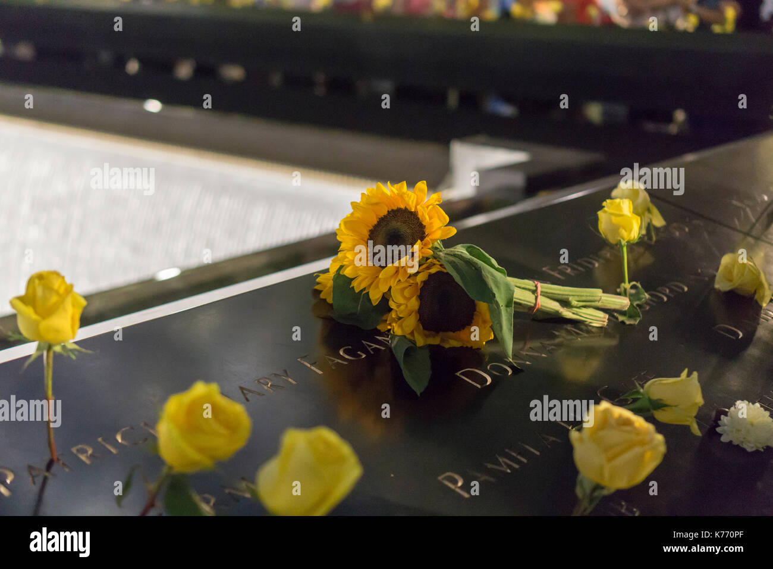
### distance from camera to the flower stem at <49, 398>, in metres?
Around 1.042 metres

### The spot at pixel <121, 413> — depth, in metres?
Around 1.165 metres

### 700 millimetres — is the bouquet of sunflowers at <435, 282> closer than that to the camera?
No

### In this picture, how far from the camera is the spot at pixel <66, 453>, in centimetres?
Around 110.4 centimetres

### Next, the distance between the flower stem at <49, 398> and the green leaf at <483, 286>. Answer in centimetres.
Around 43.4 centimetres

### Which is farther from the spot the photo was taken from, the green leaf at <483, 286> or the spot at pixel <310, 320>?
The spot at pixel <310, 320>

